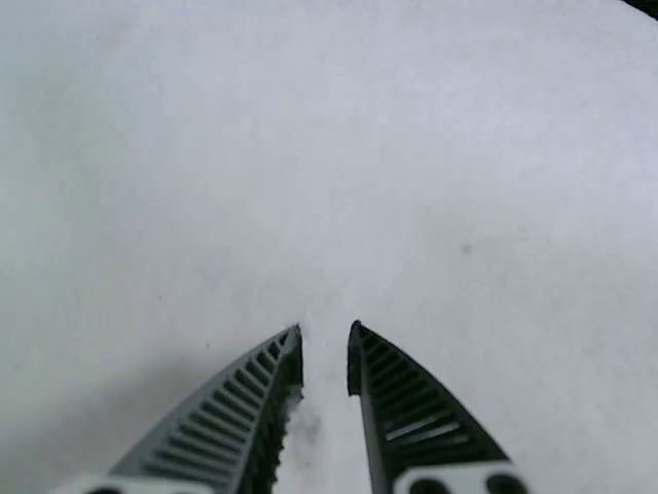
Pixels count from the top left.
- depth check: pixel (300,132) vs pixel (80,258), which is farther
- Pixel (300,132)
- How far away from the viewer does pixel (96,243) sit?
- 15.7 centimeters
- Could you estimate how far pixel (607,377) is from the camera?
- 17.1 centimeters
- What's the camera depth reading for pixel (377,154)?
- 18.8 centimeters
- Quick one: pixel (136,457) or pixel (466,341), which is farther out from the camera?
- Pixel (466,341)
